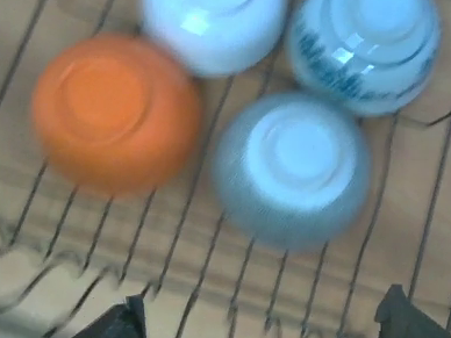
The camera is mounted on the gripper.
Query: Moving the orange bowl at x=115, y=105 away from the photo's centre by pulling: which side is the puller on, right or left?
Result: Left.
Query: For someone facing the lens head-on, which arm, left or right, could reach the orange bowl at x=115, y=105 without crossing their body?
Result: Right.
